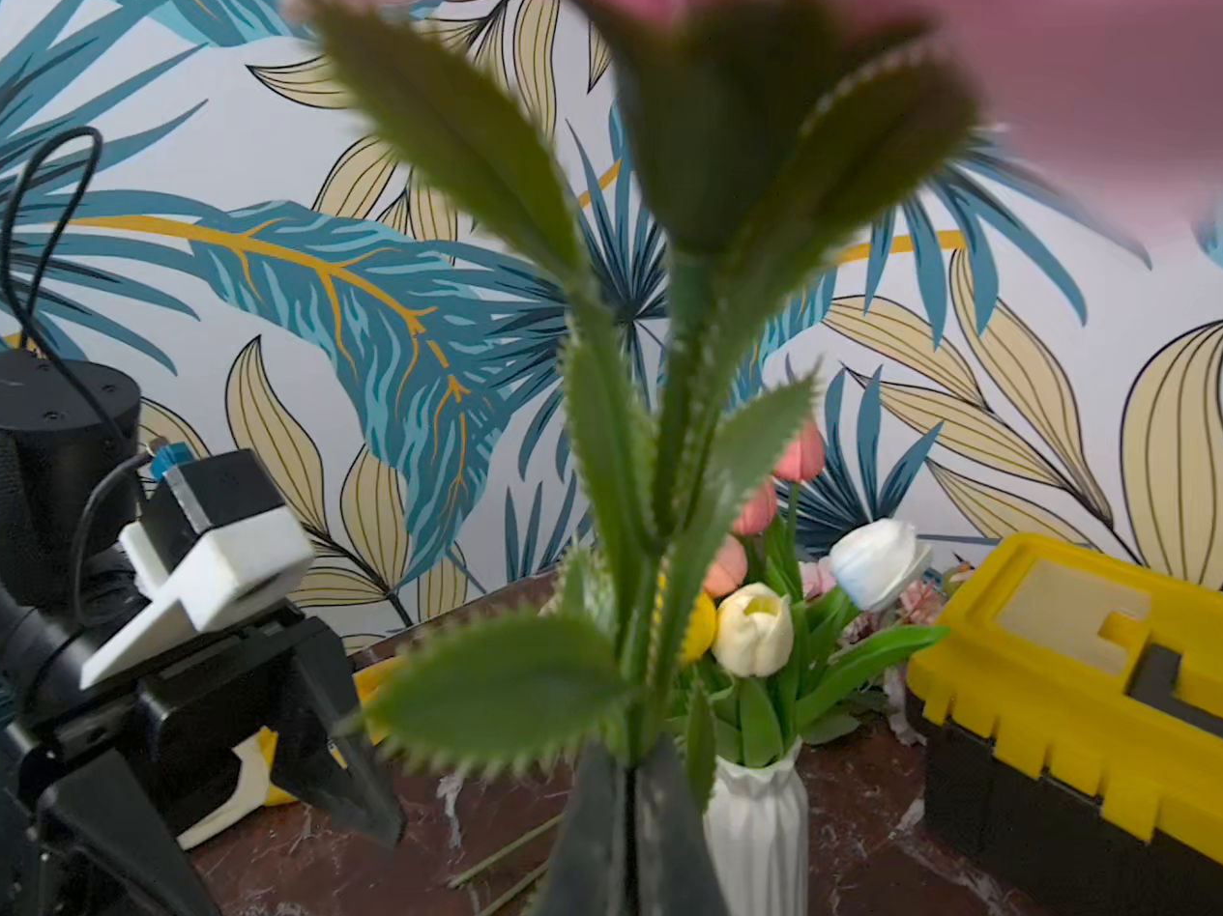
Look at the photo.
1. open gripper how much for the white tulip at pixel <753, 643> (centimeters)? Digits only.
3.2
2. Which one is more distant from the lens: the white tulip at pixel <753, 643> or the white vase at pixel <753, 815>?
white vase
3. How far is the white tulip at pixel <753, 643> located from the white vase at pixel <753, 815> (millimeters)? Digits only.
141
